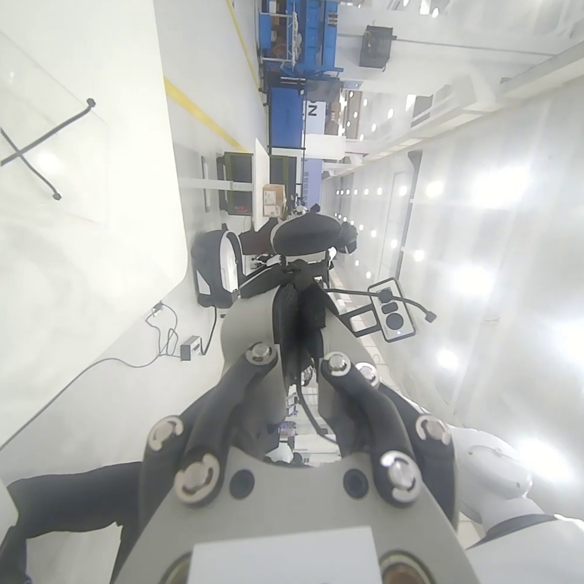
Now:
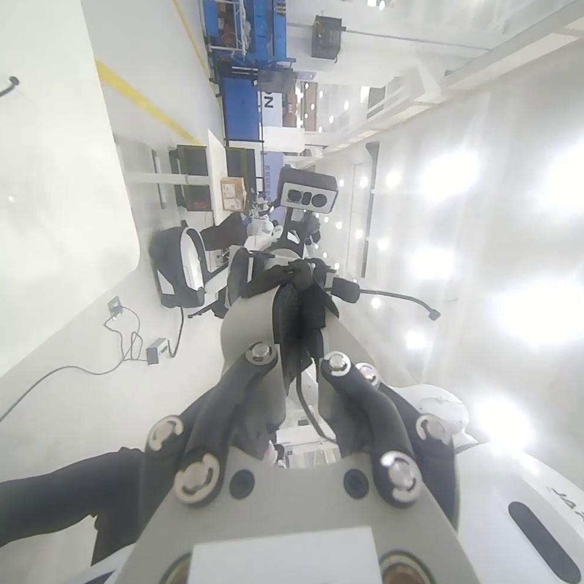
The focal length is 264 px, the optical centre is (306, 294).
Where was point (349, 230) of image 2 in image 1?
[383, 239]
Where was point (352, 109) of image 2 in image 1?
[396, 117]
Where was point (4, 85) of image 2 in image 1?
[81, 108]
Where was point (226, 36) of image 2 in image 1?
[277, 48]
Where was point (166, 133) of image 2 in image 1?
[215, 141]
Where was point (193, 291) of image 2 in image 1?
[228, 292]
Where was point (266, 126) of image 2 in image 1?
[308, 133]
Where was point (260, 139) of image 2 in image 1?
[302, 146]
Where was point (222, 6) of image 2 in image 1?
[276, 19]
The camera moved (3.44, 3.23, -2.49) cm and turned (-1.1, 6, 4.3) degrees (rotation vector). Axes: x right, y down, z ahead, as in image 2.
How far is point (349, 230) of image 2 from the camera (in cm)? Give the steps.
Match in image 1: (383, 239)
Lens distortion: small
With the camera's turn undone = (383, 239) rotated by (1.1, -6, -4.3) degrees = (350, 231)
Parallax in x = 350 − 349 = 1 px, too small to triangulate
Depth by eye ≈ 687.0 cm
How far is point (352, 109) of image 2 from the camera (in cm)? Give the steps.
Match in image 1: (396, 117)
Lens distortion: small
With the camera's turn undone = (396, 117) rotated by (1.1, -6, -4.3) degrees = (354, 109)
Parallax in x = 354 − 352 = 2 px, too small to triangulate
Depth by eye ≈ 611.2 cm
